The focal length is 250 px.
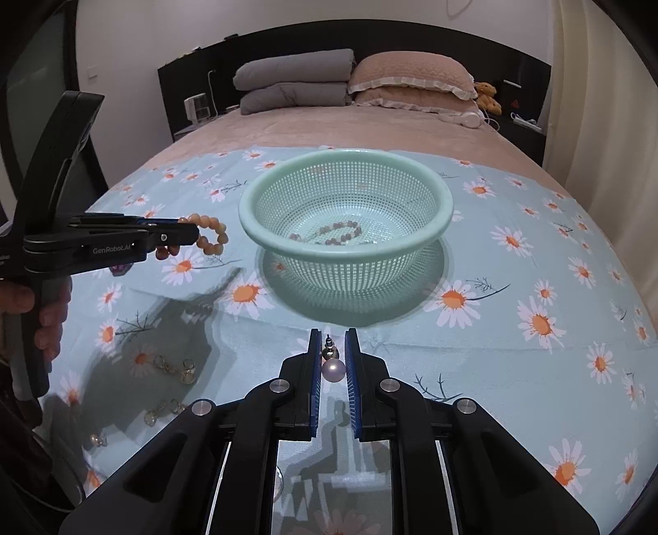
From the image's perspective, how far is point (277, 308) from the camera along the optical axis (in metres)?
0.228

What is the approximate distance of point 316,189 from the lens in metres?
0.322

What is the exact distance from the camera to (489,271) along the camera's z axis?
0.783 feet

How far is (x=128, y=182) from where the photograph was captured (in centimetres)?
59.0

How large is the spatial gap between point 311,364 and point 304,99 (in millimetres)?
1357

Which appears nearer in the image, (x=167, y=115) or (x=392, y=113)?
(x=392, y=113)

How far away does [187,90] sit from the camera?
1400 mm

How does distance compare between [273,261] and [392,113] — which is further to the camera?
[392,113]

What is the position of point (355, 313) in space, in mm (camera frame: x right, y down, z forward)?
(24, 35, 221)

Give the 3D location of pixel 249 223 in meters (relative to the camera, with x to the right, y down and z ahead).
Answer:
(-0.065, -0.042, 0.200)

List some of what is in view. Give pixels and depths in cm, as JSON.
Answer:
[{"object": "pearl earring", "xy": [332, 370], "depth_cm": 11.1}, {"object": "mint basket", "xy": [435, 230], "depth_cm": 17.7}]

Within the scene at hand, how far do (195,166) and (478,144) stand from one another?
82.2 cm

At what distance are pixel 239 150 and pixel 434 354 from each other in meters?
0.634

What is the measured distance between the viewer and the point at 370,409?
70mm

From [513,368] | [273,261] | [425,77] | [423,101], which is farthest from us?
[423,101]

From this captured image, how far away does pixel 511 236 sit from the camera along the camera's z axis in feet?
0.922

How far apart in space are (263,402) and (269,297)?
0.174 m

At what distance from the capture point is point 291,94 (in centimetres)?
105.7
